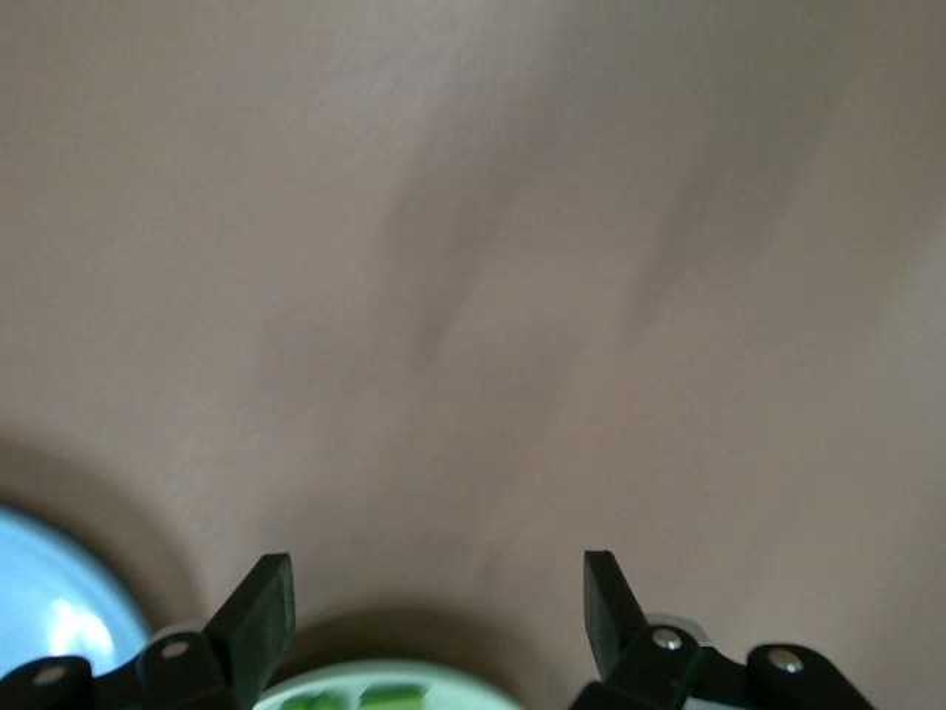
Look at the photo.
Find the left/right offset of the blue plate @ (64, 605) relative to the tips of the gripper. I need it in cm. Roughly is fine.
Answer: 17 cm left
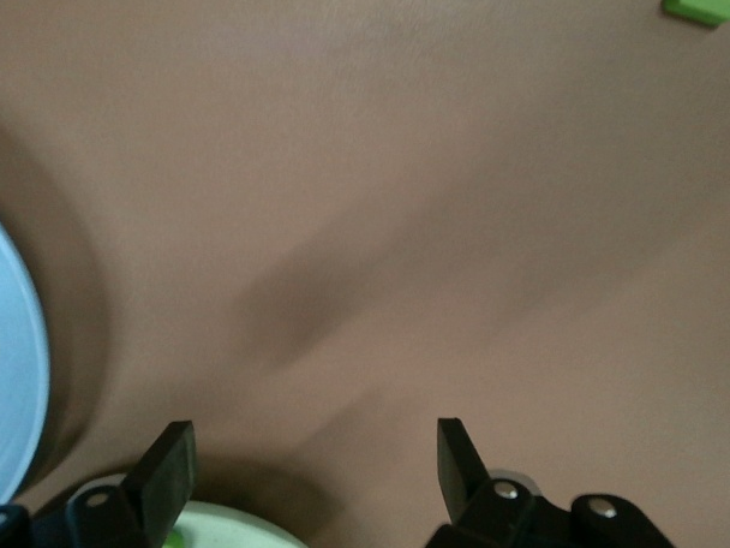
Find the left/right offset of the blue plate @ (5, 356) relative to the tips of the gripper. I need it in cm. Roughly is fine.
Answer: 12 cm left
